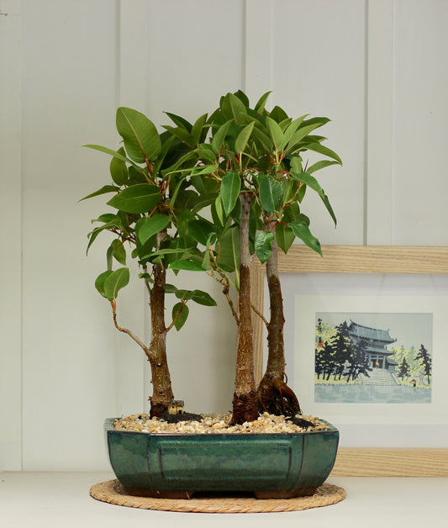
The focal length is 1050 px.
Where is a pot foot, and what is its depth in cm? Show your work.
Position in the image: (158, 493)
Edges: (126, 491), (192, 494)
Span in the image = sqrt((192 - 126)**2 + (494 - 491)**2) = 66 px
Physical span ~ 9.0 cm
Distance = focal length * physical span / span in the image = 1050 * 9.0 / 66 = 143.2 cm
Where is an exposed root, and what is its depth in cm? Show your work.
Position in the image: (277, 398)
Edges: (260, 385), (300, 414)
Span in the image = sqrt((300 - 260)**2 + (414 - 385)**2) = 49 px
Physical span ~ 7.2 cm
Distance = focal length * physical span / span in the image = 1050 * 7.2 / 49 = 154.3 cm
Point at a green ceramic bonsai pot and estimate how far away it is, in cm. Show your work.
Position in the image: (222, 462)
Edges: (111, 462), (333, 463)
Span in the image = sqrt((333 - 111)**2 + (463 - 462)**2) = 222 px
Physical span ~ 29.9 cm
Distance = focal length * physical span / span in the image = 1050 * 29.9 / 222 = 141.4 cm
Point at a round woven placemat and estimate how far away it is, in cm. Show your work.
Position in the image: (216, 503)
Edges: (90, 493), (339, 500)
Span in the image = sqrt((339 - 90)**2 + (500 - 493)**2) = 249 px
Physical span ~ 34.0 cm
Distance = focal length * physical span / span in the image = 1050 * 34.0 / 249 = 143.4 cm
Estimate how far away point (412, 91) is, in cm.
178.5
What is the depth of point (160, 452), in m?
1.41
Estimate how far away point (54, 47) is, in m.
1.77
